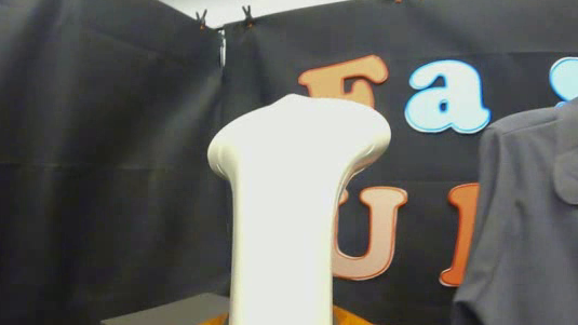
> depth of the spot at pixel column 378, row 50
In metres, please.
approximately 1.10 metres
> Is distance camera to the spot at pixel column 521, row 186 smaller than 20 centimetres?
no
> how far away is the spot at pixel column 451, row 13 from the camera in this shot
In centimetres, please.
approximately 100 centimetres
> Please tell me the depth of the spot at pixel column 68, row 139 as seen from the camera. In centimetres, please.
approximately 74 centimetres
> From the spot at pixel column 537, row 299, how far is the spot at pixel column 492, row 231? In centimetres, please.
approximately 10 centimetres
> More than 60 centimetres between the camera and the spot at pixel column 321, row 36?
yes
